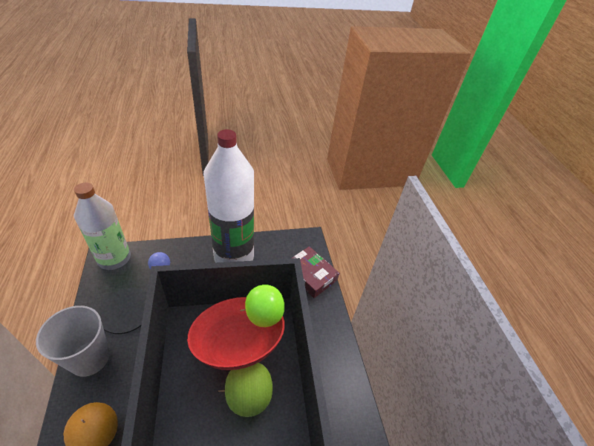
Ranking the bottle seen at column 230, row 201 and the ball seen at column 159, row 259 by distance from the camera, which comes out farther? the ball
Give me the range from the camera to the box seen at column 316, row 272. about 76.1 centimetres
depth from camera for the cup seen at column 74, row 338 about 62.0 centimetres
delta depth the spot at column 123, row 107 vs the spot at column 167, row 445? about 195.9 centimetres
